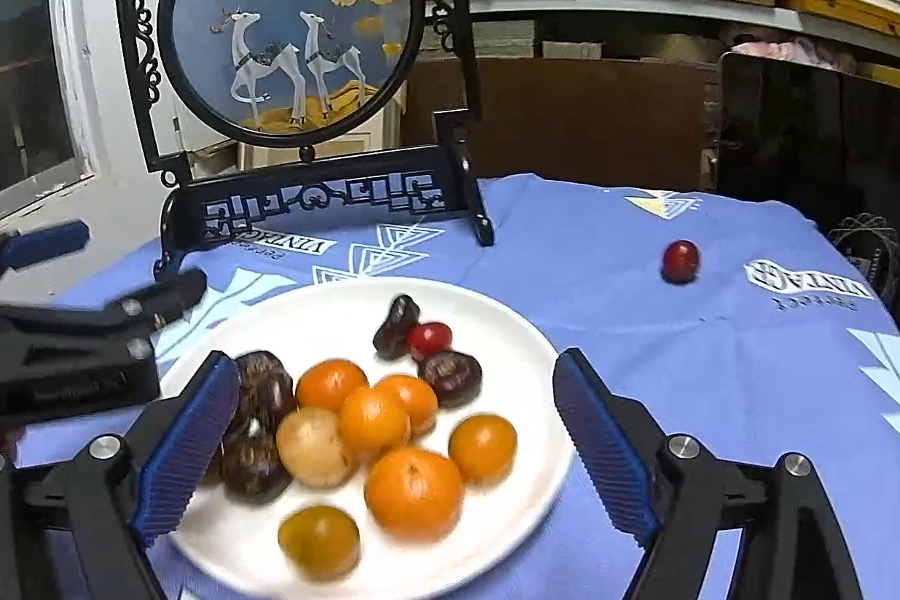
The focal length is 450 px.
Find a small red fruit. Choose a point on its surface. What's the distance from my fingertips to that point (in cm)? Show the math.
Where the fingertips would meet: pixel (401, 357), depth ~ 12.9 cm
Small red fruit: pixel (428, 337), depth ~ 29.3 cm
Forward = object depth - fingertip depth = 29.3 - 12.9 = 16.4 cm
Right of the fingertips ~ 2.0 cm
Down from the fingertips ~ 3.3 cm
Total distance = sqrt(forward**2 + right**2 + down**2) = sqrt(16.4**2 + 2.0**2 + 3.3**2) = 16.8 cm
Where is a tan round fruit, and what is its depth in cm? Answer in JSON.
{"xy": [311, 446], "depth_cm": 20.4}
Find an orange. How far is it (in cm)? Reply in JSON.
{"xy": [412, 492], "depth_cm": 17.2}
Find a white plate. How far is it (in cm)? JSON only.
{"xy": [311, 324], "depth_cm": 34.2}
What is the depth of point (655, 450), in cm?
6.9
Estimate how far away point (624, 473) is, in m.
0.070
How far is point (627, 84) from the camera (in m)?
0.954
